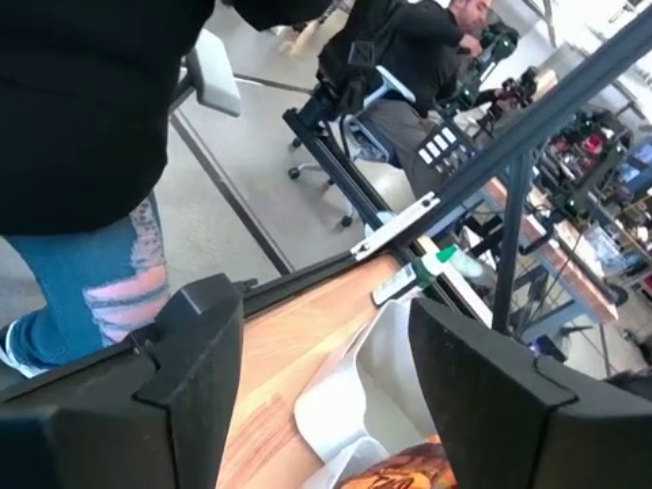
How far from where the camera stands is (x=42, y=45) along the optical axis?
0.399 metres

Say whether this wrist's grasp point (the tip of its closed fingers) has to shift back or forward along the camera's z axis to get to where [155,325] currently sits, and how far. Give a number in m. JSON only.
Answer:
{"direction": "forward", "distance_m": 0.197}

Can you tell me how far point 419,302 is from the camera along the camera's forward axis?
10.5 centimetres

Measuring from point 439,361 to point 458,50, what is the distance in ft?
8.134

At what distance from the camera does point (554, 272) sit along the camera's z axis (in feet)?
5.762

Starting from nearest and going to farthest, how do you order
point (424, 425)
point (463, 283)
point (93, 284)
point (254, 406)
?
point (254, 406) < point (424, 425) < point (93, 284) < point (463, 283)

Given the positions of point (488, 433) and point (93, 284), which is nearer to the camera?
point (488, 433)

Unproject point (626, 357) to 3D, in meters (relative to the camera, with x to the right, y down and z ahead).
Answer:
(3.066, 1.160, 4.762)

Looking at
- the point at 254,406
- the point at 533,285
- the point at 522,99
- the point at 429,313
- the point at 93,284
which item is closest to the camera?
the point at 429,313

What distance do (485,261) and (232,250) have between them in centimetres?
213.3

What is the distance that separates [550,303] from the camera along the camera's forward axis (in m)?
2.032

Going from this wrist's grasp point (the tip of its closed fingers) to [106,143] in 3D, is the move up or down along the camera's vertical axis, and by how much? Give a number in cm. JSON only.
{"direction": "up", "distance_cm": 13.9}

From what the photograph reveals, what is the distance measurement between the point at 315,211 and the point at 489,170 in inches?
73.65

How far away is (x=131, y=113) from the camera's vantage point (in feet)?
1.662

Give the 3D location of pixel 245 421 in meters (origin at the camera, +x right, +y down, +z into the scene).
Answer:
(-0.060, 0.131, 0.324)

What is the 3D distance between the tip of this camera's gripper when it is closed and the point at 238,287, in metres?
0.239

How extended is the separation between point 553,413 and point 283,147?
8.961 ft

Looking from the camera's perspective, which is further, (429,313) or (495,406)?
(429,313)

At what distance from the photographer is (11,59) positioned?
0.391 m

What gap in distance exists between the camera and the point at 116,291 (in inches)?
26.41

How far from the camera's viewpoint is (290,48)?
4166 mm

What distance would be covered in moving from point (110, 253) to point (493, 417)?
0.678 m

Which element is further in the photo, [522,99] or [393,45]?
[522,99]

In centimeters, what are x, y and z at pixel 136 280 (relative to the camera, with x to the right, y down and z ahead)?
(-30.6, 5.8, 68.8)

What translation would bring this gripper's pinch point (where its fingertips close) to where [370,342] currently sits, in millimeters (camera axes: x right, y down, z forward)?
(41, 79, 333)

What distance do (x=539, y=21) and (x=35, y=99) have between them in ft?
17.328

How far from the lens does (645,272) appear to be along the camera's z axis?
223.37 inches
